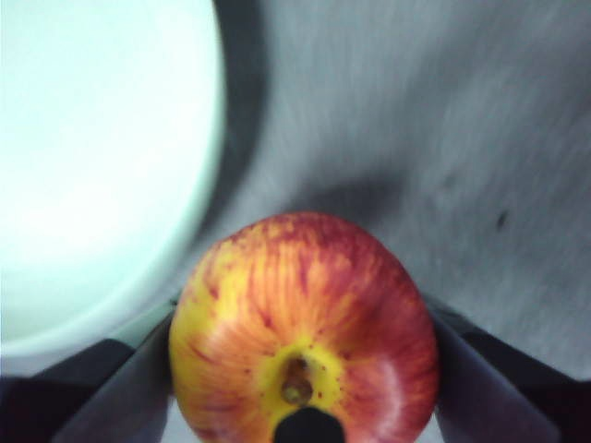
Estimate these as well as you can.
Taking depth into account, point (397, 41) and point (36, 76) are 14.1 cm apart.
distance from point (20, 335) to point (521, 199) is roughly 20.1 cm
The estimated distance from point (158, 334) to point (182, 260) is 7.5 cm.
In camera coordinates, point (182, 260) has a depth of 17.3 cm.
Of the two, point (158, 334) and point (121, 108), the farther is point (121, 108).
